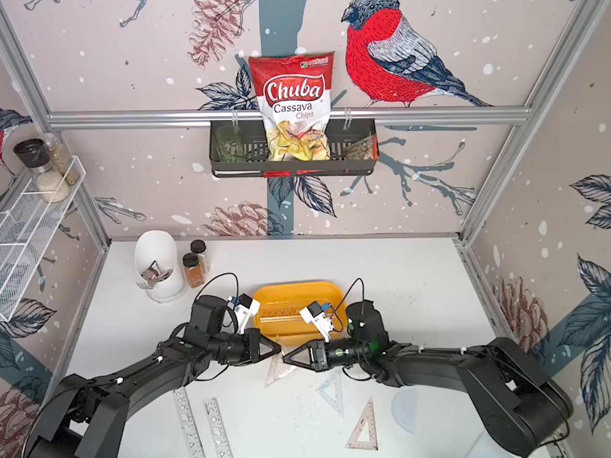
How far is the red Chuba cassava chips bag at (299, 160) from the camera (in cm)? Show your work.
Physical size ≈ 14.0 cm
Endpoints: (269, 161), (329, 158)
Size in the image = √((329 - 269)² + (161 - 158)²) = 60 px
Focal length ≈ 380 px
Depth = focal length · physical size / size in the image = 380 · 14.0 / 60 = 88.7 cm
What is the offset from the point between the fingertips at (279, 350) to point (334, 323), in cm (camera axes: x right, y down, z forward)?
11.8, -6.1, -1.5
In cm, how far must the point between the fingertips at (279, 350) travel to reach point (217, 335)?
15.9
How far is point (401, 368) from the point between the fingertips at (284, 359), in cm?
26.5
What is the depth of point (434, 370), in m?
0.588
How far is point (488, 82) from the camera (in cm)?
90.3
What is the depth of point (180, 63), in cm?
88.1
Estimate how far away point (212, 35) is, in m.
0.839
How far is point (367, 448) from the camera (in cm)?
82.4
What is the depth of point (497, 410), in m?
0.473
